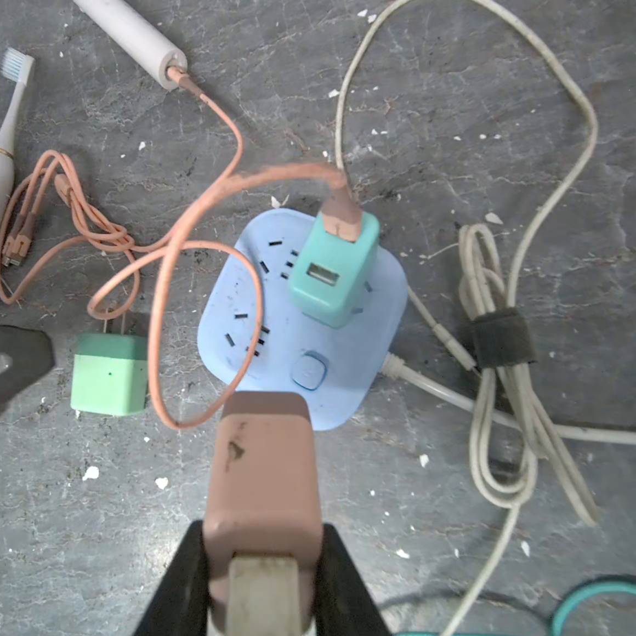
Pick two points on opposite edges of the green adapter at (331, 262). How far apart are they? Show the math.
True size ≈ 2.8 cm
Endpoints: (300, 250), (366, 276)
Size in pixels = √((366 - 300)² + (276 - 250)²) = 71 px
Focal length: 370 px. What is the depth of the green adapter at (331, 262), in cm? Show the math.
Distance = focal length · true size / size in pixels = 370 · 2.8 / 71 = 14.6 cm
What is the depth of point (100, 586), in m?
0.232
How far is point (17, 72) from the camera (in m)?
0.281
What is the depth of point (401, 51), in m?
0.229
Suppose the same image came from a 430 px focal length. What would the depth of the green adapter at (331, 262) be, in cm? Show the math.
Distance = focal length · true size / size in pixels = 430 · 2.8 / 71 = 17.0 cm
